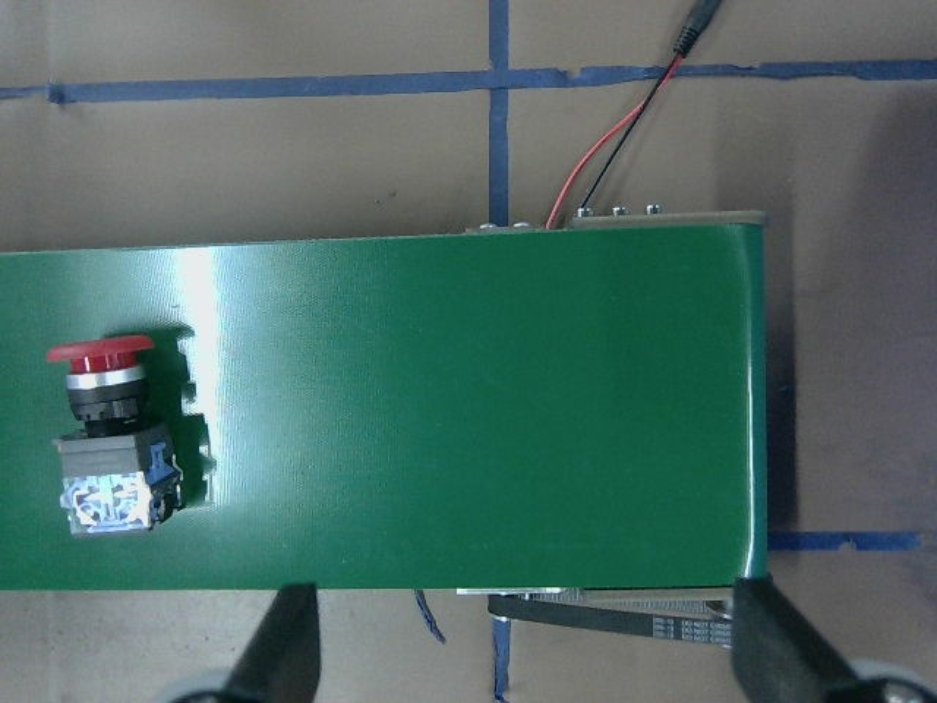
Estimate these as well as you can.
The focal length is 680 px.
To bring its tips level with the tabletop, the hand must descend 19.9 cm.
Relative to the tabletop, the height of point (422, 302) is 6.9 cm.
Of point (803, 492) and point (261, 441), point (803, 492) is lower.
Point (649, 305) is 6.9 cm above the tabletop.
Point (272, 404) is 6.8 cm above the tabletop.
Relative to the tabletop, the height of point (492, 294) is 6.9 cm.
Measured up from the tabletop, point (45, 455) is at 6.6 cm.
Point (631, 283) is 6.9 cm above the tabletop.
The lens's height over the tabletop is 35.6 cm.
